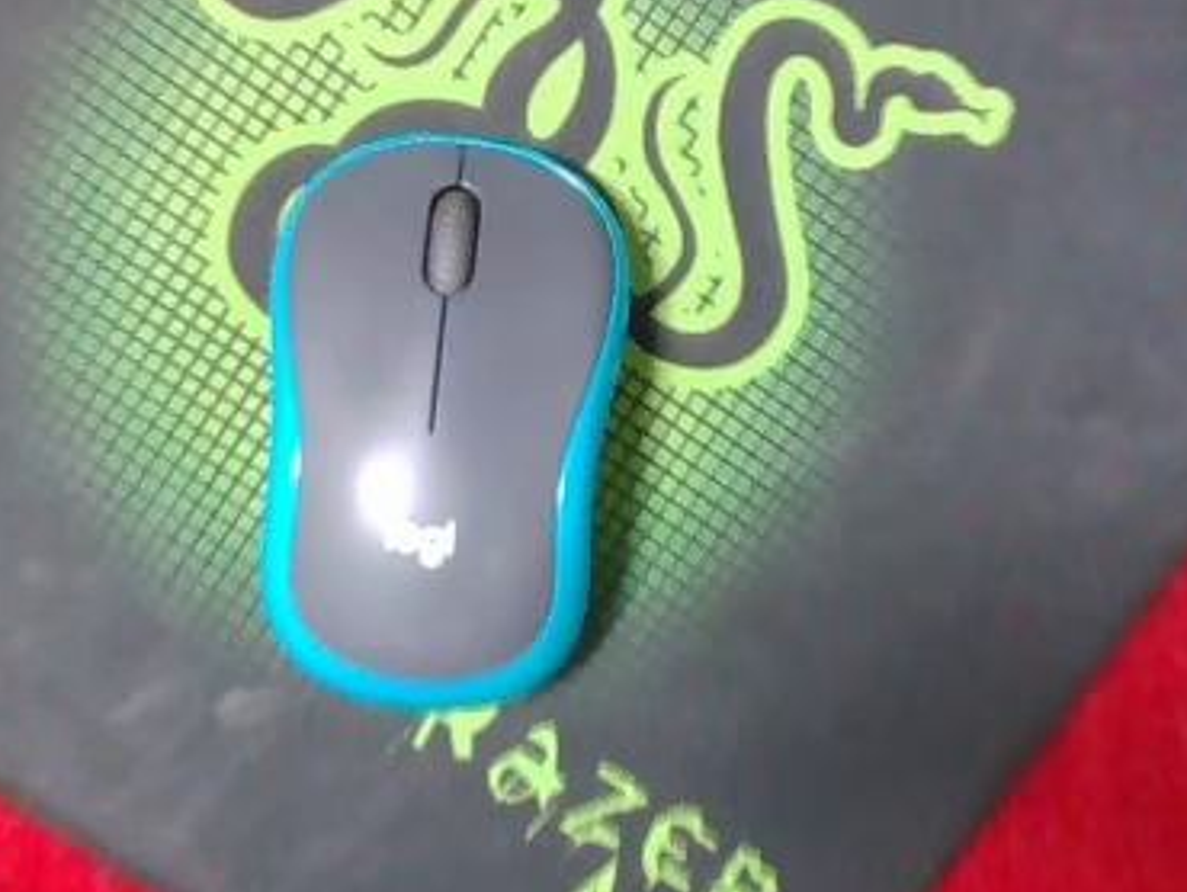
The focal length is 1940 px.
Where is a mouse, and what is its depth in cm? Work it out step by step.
Position in the image: (450, 274)
Edge pixels: (439, 711), (454, 137)
Apparent span = sqrt((454 - 439)^2 + (711 - 137)^2) = 574 px
True span ≈ 9.4 cm
Depth = focal length * true span / apparent span = 1940 * 9.4 / 574 = 31.8 cm
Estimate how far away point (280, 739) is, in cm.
34.5
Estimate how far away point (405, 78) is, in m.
0.330
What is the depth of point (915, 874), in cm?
35.0
